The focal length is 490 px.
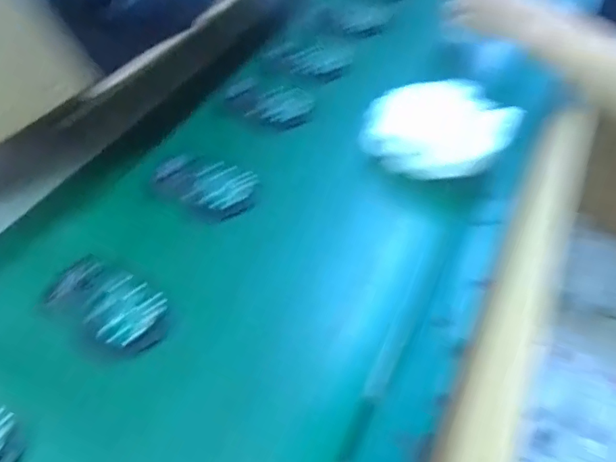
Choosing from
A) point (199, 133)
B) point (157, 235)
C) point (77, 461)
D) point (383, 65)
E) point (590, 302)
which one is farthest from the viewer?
point (383, 65)

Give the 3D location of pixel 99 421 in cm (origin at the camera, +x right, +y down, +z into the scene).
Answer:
(-17.1, 15.7, 39.9)

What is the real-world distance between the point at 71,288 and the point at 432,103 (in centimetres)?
42.1

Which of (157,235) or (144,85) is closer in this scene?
(157,235)

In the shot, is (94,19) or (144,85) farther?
(144,85)

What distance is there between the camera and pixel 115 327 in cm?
42.3

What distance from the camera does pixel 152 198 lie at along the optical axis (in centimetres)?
52.2

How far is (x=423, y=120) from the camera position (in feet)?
1.803

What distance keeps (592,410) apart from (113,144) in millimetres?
641

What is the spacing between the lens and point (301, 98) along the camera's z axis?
65.9 cm

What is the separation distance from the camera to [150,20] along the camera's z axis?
56.8 cm

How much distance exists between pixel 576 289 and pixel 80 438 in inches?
24.38

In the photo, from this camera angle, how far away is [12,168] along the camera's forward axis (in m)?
0.486

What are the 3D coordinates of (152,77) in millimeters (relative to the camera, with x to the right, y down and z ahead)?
(-197, -194, 615)

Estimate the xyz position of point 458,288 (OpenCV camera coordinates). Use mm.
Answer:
(139, 52, 447)

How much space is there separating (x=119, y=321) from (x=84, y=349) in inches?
1.42

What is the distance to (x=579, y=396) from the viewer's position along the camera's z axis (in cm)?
54.6

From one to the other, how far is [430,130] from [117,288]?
0.369 meters

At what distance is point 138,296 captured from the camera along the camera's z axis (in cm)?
43.9

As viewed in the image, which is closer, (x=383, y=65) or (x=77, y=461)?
(x=77, y=461)

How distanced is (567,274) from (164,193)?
542 mm

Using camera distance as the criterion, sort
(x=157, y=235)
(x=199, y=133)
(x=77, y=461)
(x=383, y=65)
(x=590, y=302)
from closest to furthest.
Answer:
1. (x=77, y=461)
2. (x=157, y=235)
3. (x=199, y=133)
4. (x=590, y=302)
5. (x=383, y=65)

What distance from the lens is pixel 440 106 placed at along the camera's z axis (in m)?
0.549
